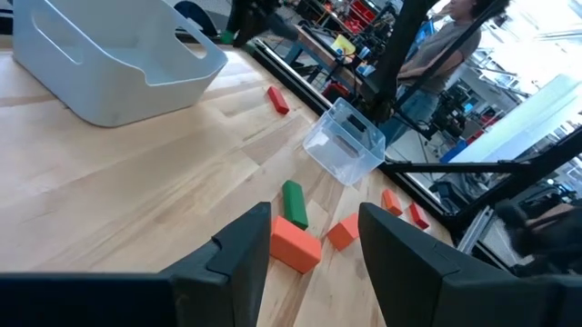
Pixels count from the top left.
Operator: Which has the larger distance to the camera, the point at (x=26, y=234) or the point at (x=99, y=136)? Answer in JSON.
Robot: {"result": "point at (x=99, y=136)"}
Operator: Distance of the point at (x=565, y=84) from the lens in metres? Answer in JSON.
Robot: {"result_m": 3.327}
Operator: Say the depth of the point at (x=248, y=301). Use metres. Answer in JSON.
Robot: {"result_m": 0.070}
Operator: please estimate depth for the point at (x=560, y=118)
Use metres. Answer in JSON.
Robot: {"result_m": 3.334}
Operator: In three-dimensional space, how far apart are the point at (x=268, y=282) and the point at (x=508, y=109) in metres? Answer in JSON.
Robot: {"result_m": 4.657}
